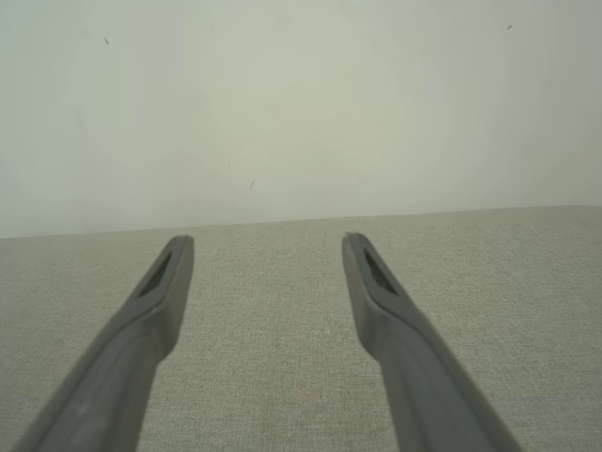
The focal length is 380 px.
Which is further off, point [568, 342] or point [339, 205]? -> point [339, 205]
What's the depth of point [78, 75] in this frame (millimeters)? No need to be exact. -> 576
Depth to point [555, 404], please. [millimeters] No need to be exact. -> 222
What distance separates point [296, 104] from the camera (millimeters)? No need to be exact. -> 577
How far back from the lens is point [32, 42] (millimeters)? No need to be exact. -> 561
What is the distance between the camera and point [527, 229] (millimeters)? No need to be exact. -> 413
